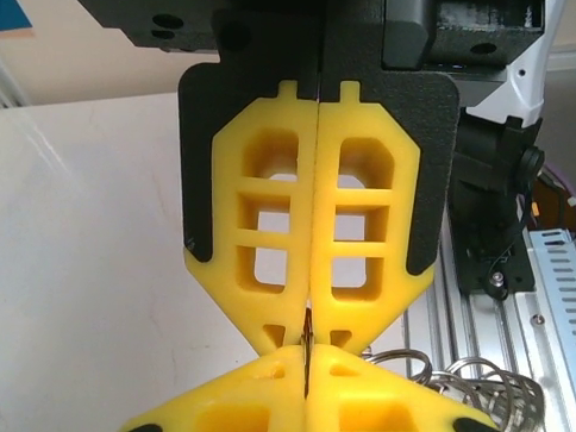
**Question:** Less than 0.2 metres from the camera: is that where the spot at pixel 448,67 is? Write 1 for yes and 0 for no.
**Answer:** 1

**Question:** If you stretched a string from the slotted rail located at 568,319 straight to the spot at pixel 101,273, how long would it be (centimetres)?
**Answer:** 49.7 centimetres.

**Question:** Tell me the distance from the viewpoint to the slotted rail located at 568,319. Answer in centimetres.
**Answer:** 42.0 centimetres.

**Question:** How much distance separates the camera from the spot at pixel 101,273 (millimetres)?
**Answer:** 561 millimetres.

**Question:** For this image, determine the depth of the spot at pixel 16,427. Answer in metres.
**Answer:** 0.458 metres.

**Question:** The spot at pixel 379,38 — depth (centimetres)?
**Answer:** 8.3 centimetres.

